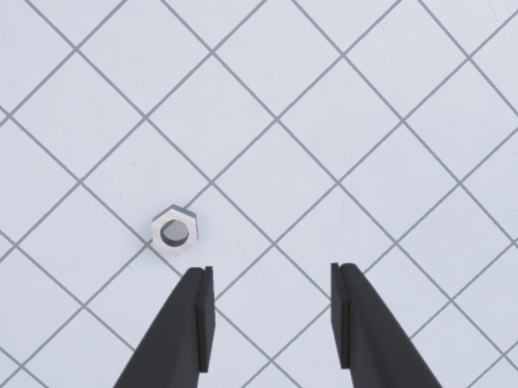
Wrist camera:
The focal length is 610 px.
is the nut at (x=171, y=244) on the gripper's right side
Return JSON.
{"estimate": false}
Forward gap along the tool axis between gripper tips and the nut at (x=171, y=244) in cm? Return JSON.
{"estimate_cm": 11.4}
I want to point straight at point (x=203, y=125). In my camera view, up or down? Return JSON.
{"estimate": "up"}
Sideways move to line up with point (x=203, y=125), please. In cm, please. Return JSON. Use signs: + is right.
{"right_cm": -2.9}
